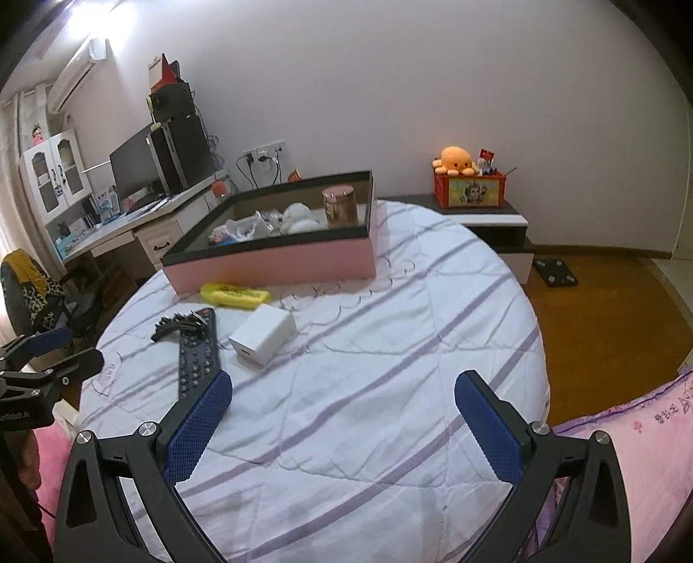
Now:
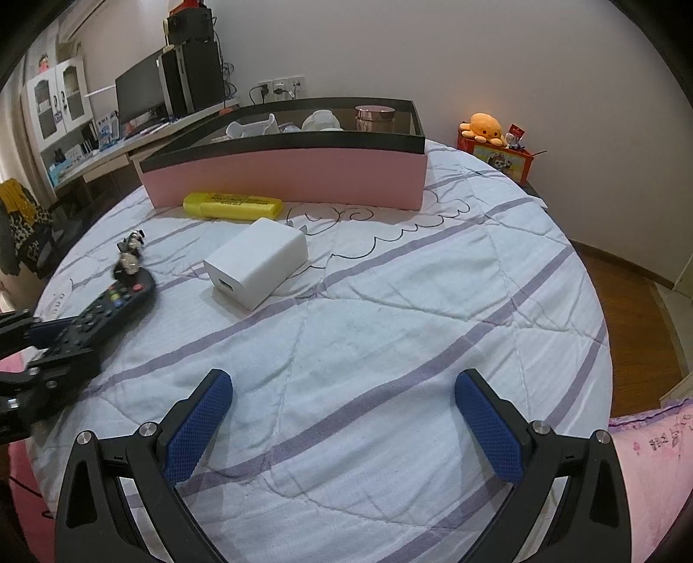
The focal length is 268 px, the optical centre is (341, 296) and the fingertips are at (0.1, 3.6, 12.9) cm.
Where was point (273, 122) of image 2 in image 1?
[260, 218]
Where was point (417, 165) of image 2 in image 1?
[366, 246]
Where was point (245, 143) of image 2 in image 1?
[240, 247]
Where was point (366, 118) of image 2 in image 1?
[331, 201]
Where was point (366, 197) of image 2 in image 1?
[335, 274]
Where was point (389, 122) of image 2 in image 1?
[351, 198]
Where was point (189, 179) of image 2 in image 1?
[201, 272]
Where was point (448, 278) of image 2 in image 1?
[390, 327]
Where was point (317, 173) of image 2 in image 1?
[296, 263]
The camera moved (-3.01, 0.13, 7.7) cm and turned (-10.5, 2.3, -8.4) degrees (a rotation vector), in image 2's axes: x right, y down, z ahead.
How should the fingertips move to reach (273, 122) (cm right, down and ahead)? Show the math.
In image 1: (260, 218)
Lens distortion: too large to triangulate
Depth: about 22.1 cm
Right of the camera: about -6.8 cm
Down from the camera: about -17.5 cm
Offset = (right, down, depth) - fingertips = (-6.8, -17.5, 22.1) - (0.1, 3.6, 12.9) = (-6.9, -21.1, 9.2) cm
If I closed now, would that point be between the fingertips? no
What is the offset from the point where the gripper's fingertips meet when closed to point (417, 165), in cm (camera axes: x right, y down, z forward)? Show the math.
In image 1: (366, 246)
Lens distortion: too large to triangulate
Depth: about 16.4 cm
Right of the camera: about 5.3 cm
Down from the camera: about -9.1 cm
Offset = (right, down, depth) - fingertips = (5.3, -9.1, 16.4) - (0.1, 3.6, 12.9) = (5.2, -12.7, 3.5) cm
If I closed now, would that point be between the fingertips? no
